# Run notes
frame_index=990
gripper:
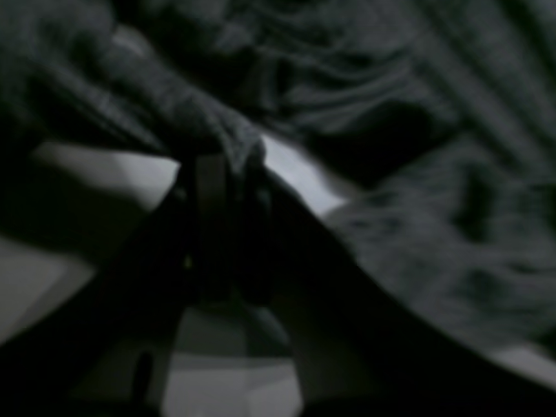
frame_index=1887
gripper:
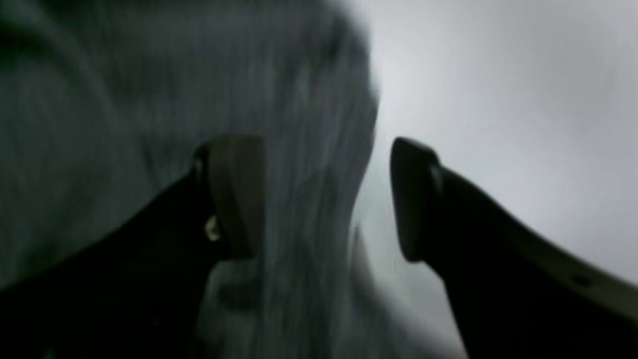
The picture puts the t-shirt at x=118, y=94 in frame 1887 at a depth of 14.1 cm.
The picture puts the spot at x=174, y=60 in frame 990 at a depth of 14.4 cm.
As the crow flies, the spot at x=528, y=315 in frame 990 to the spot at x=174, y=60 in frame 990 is 21.0 cm.
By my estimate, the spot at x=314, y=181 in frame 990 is 16.3 cm from the camera.
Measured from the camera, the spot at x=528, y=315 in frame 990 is 19.3 cm away.
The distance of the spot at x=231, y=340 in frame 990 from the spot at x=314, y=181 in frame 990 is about 7.7 cm.
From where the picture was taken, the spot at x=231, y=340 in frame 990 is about 14.2 cm away.
